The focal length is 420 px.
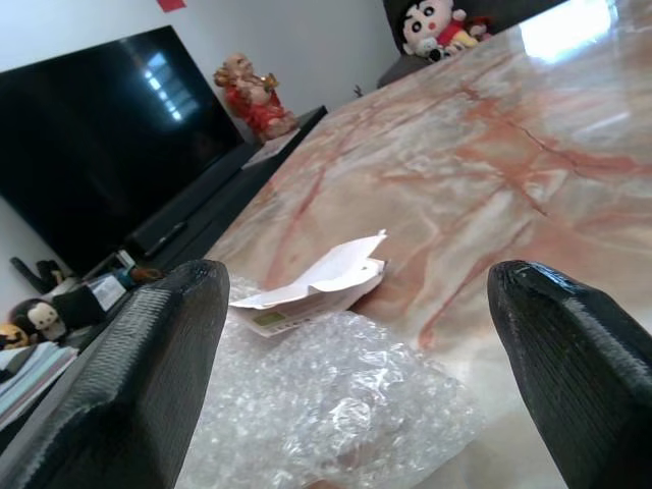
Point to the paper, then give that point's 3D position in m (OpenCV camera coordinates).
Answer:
(320, 285), at (-0.004, 0.026, 0.249)

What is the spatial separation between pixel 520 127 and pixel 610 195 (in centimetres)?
16.1

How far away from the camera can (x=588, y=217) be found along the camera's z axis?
24.8 centimetres

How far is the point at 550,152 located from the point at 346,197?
0.211m

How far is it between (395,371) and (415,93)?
638 mm

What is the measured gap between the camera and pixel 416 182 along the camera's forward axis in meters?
0.408

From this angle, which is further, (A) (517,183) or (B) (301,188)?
(B) (301,188)

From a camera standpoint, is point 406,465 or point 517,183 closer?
point 406,465

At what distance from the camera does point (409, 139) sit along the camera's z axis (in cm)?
52.7

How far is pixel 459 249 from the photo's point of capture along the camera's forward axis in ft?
0.932

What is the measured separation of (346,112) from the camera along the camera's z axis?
2.804 ft

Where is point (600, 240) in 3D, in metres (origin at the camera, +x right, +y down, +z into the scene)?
(0.150, 0.000, 0.228)

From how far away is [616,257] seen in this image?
0.213m

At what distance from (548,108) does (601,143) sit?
10.8 centimetres

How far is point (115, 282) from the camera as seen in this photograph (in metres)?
1.104

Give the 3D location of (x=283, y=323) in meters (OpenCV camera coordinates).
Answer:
(-0.027, 0.050, 0.255)

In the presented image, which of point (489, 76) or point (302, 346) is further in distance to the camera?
point (489, 76)

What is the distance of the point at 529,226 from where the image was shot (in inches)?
10.53
